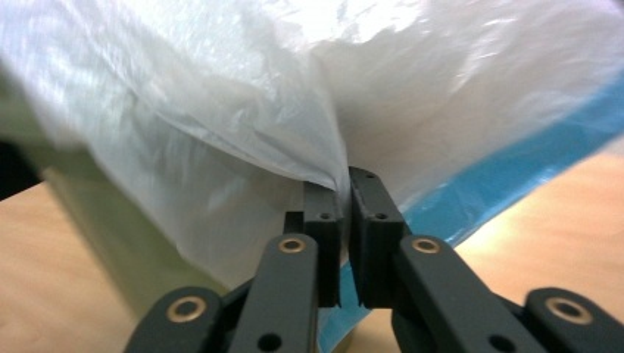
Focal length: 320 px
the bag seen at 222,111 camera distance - 101 mm.
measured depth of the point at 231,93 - 100 mm.
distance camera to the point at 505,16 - 109 mm.
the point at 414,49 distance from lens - 108 mm.
